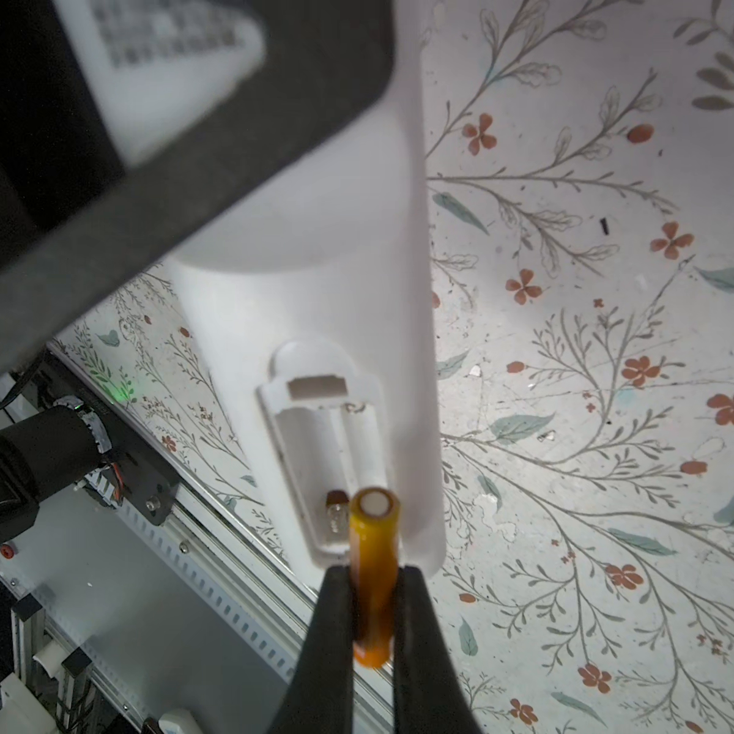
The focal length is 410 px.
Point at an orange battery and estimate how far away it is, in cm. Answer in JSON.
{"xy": [373, 506], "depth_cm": 8.3}
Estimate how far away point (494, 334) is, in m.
0.195
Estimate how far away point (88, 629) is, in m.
0.571
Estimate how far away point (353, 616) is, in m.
0.083
